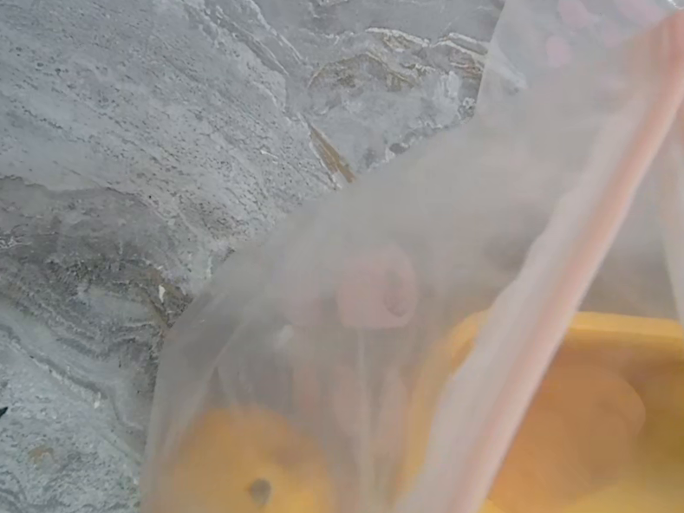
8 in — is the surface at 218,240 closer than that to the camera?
No
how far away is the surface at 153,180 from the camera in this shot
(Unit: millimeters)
296
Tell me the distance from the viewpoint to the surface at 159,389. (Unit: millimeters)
273
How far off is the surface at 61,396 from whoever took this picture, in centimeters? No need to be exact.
26
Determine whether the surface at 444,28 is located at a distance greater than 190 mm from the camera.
Yes
